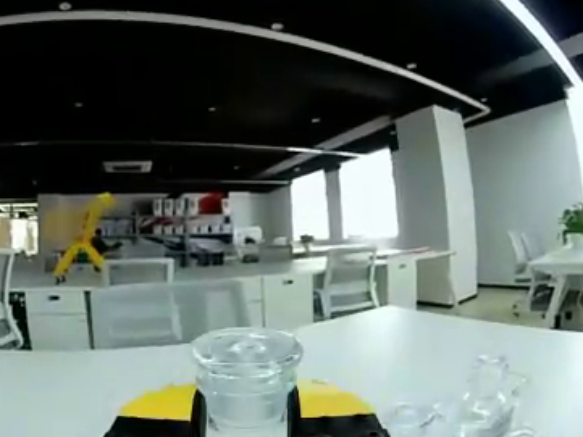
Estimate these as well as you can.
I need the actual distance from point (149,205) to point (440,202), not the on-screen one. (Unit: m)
4.155 metres
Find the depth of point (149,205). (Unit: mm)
4917 millimetres
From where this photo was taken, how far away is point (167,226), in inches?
192.5 inches
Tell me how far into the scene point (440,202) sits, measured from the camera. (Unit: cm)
402.8 centimetres
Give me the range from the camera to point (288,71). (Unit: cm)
340.6 centimetres
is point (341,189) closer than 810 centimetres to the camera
Yes
